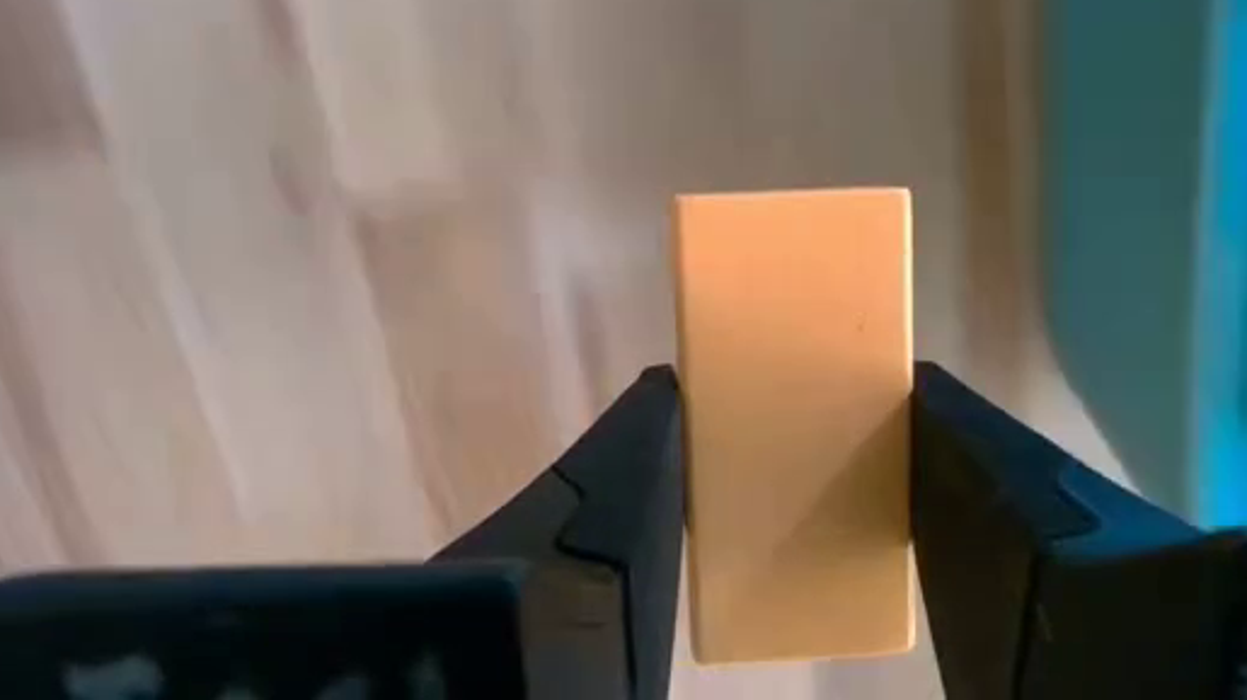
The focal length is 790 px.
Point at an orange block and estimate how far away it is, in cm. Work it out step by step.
Location: (795, 417)
Opposite edges: (686, 427), (906, 424)
Apparent size = √((906 − 686)² + (427 − 424)²) = 220 px
True size ≈ 2.6 cm
Distance from the camera = focal length × true size / apparent size = 790 × 2.6 / 220 = 9.3 cm
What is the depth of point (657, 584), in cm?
7.4
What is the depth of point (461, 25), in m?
0.162
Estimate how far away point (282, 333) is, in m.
0.178
